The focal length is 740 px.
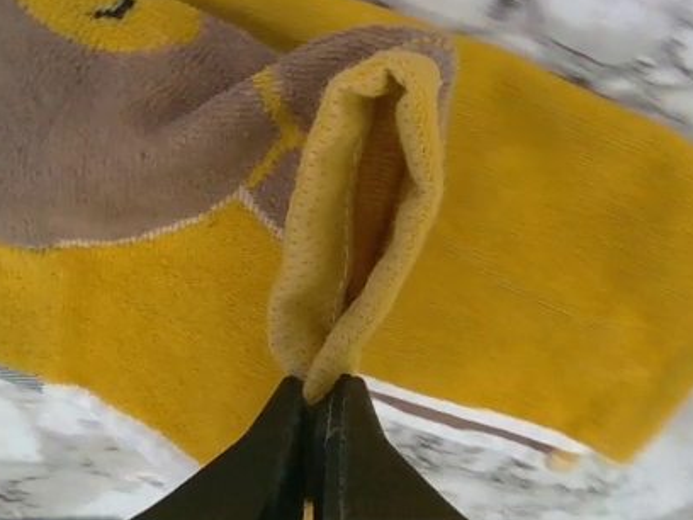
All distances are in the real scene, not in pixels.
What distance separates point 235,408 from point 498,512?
126 mm

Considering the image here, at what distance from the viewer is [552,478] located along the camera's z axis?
285mm

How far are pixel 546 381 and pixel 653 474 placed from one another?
0.077 metres

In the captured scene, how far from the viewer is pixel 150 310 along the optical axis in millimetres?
229

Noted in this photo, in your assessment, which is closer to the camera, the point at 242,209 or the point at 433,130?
the point at 433,130

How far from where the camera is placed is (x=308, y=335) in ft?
0.478

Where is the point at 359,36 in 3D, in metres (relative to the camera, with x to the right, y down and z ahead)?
(0.003, -0.052, 0.175)

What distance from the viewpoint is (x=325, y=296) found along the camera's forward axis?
0.476ft

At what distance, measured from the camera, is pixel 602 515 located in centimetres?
29.5

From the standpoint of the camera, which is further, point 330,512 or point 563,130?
point 563,130

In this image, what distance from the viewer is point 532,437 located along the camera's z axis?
27.0cm

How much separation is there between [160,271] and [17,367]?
0.262 ft

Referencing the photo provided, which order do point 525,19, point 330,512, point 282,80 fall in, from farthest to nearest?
point 525,19 > point 282,80 > point 330,512

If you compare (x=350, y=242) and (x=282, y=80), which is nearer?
(x=350, y=242)

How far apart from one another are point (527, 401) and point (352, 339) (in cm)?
13.7

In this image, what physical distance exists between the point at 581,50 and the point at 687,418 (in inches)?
5.76

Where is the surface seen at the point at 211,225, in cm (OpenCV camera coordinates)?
(-3.8, -1.0, 20.9)

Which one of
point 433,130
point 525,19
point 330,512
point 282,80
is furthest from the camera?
point 525,19

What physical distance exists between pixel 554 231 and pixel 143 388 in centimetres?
14.3

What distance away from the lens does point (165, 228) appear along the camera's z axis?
0.212 metres

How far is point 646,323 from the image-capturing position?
0.233 metres

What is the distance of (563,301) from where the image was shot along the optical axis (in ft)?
0.762

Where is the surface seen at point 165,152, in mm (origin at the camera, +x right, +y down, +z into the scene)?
(-47, -28, 195)
